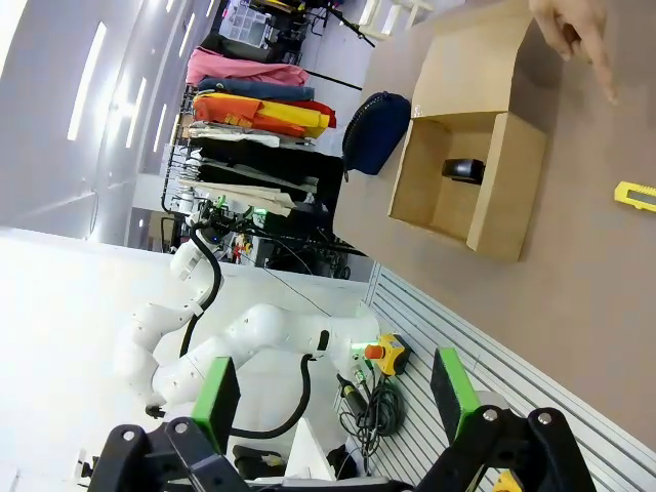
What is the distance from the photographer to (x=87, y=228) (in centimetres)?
365.5

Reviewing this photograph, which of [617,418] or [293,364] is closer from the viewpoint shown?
[617,418]

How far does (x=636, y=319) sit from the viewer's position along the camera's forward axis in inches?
11.14

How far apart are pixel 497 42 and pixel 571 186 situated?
0.22m

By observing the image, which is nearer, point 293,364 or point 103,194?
point 293,364

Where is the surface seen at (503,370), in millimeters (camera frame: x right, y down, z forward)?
(318, 212, 599)

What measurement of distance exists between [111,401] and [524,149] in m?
2.41

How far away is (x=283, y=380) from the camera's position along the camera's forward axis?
2.26 meters

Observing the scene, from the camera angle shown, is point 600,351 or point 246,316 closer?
point 600,351

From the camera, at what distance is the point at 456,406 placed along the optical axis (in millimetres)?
103

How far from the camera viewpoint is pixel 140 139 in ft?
17.81

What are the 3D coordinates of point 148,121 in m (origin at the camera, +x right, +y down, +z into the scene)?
(-3.078, -2.255, 5.541)

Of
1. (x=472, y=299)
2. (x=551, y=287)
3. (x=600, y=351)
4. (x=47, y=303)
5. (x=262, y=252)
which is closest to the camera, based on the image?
(x=600, y=351)

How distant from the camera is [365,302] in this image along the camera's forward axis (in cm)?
115.9

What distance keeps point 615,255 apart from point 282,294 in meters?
1.87

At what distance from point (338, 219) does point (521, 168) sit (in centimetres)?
70.7

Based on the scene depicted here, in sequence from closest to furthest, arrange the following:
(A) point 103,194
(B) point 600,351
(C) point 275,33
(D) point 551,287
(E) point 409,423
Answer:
(B) point 600,351 → (D) point 551,287 → (E) point 409,423 → (A) point 103,194 → (C) point 275,33

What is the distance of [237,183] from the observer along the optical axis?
2.05 meters

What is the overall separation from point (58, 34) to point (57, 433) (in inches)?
107.41

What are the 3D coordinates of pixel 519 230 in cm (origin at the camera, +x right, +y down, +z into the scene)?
(25.2, -3.1, 44.7)

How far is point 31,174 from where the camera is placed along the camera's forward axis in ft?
6.60

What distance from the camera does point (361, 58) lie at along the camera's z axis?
11.617ft

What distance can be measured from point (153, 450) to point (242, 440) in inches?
100.50
